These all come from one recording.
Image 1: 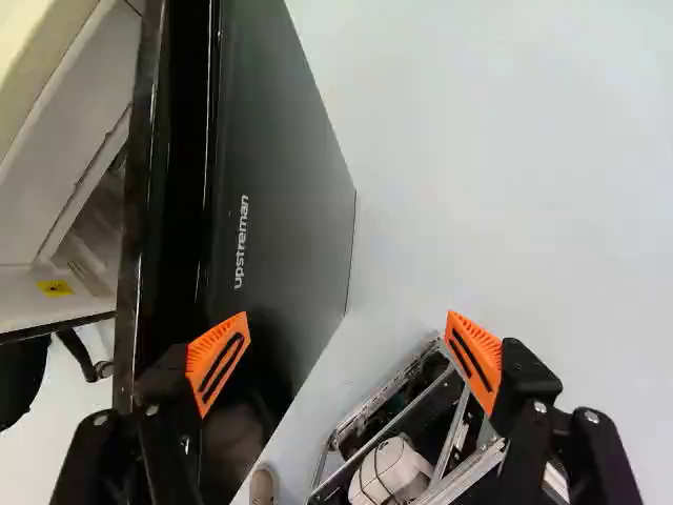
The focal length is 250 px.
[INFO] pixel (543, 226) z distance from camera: 859 millimetres
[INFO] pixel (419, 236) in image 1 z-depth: 909 millimetres
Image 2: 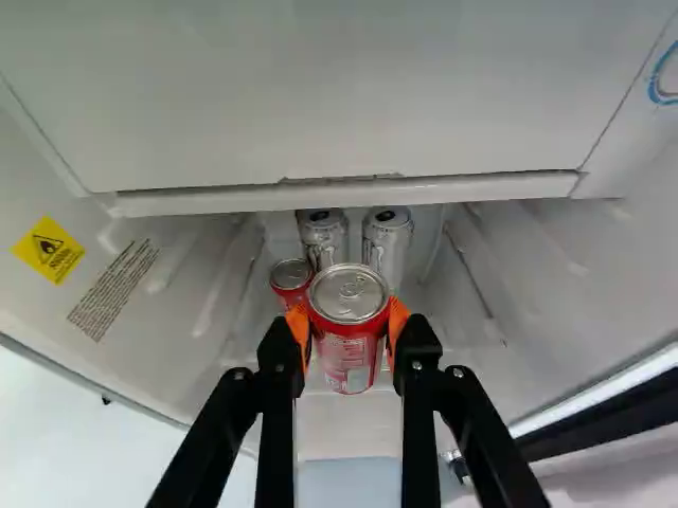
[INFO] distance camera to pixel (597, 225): 209 millimetres
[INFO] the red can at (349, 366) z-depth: 187 millimetres
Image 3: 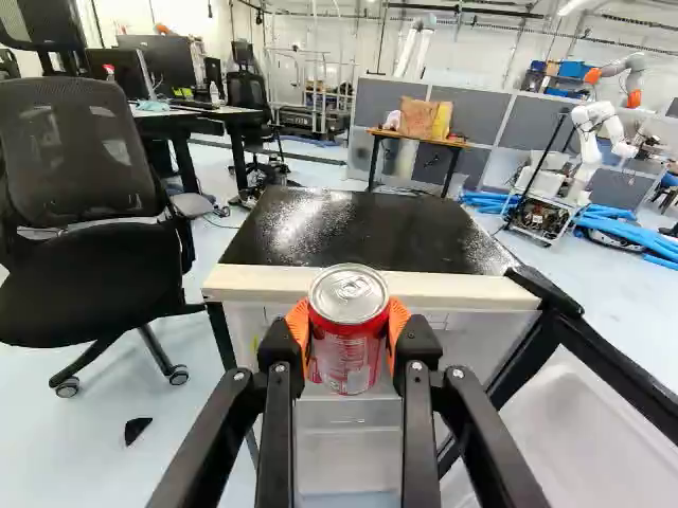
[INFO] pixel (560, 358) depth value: 316 millimetres
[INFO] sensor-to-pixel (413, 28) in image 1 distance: 906 millimetres
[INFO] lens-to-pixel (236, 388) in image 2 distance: 117 millimetres
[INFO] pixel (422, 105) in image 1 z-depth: 905 millimetres
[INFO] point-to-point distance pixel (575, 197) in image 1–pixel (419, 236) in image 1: 541 millimetres
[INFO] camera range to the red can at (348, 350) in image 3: 173 millimetres
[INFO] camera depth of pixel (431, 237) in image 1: 904 millimetres
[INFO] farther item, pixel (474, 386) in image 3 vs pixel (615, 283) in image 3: pixel (615, 283) in image 3
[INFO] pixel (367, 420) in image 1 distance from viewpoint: 836 millimetres
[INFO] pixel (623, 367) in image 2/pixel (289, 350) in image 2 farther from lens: pixel (623, 367) in image 2
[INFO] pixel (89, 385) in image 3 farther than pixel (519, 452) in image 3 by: 844 millimetres
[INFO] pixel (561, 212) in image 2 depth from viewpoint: 243 millimetres
